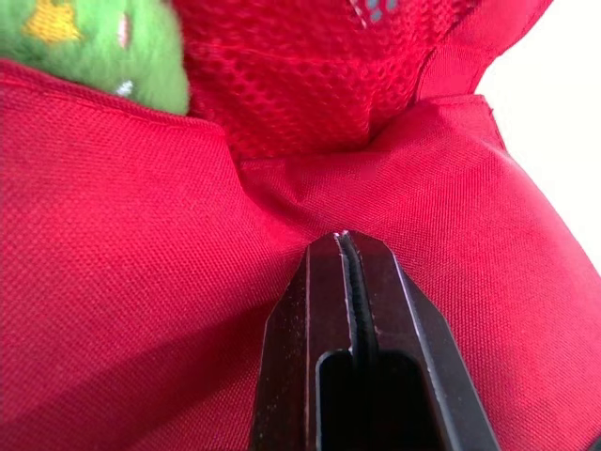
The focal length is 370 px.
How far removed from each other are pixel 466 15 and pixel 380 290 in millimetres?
94

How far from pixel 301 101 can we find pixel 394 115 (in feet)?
0.123

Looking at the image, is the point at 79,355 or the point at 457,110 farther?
the point at 457,110

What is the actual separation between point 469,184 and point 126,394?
100mm

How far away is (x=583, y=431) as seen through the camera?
0.261 feet

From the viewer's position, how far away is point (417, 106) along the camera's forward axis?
4.76 inches

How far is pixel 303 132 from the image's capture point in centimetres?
11.0

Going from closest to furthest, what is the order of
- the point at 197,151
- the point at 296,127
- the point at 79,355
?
the point at 79,355 < the point at 197,151 < the point at 296,127

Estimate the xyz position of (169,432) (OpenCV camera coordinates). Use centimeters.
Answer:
(-2.8, 4.3, 7.5)

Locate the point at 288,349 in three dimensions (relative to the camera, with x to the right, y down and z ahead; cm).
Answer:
(-0.2, 2.0, 5.9)

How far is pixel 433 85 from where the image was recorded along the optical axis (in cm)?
12.1

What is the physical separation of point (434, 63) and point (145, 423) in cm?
12.6

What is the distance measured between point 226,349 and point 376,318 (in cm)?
3.7

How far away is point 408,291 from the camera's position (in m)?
0.068

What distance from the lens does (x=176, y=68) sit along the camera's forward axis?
0.077 metres

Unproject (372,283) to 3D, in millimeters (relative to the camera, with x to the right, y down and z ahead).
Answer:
(13, 10, 67)

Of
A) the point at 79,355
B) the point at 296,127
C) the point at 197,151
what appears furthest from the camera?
the point at 296,127

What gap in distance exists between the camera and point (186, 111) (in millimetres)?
88

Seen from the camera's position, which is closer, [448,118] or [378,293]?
[378,293]

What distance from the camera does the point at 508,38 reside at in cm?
12.5

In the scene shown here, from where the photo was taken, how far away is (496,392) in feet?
0.255
